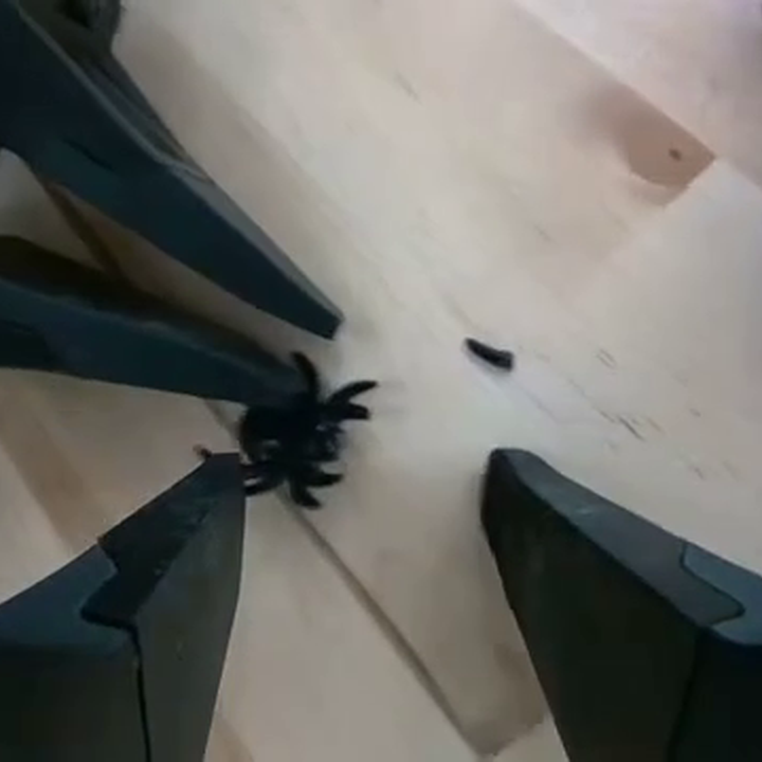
[request] In this image, is the tiny black plastic spider trinket at (288, 432) less than 1 centimetre from the tips of the fingers? Write 1 for yes and 0 for no.
[reply] 0
